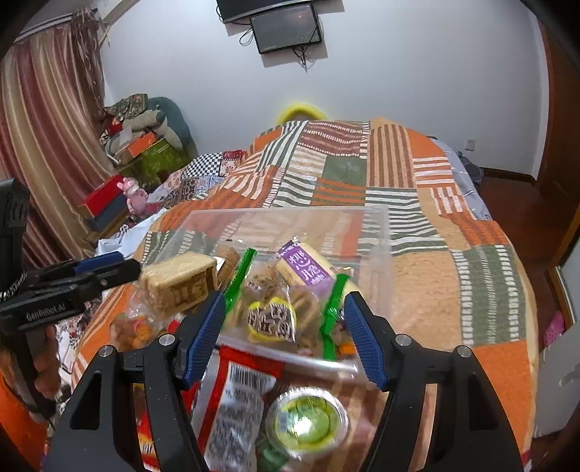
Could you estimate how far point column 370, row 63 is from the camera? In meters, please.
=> It's roughly 0.986m from the lens.
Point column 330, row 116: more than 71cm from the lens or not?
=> yes
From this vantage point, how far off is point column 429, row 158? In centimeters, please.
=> The depth is 45.8cm.
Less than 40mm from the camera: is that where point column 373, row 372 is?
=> no
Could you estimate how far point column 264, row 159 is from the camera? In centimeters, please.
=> Approximately 58.3cm.
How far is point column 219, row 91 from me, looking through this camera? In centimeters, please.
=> Roughly 130.6cm.
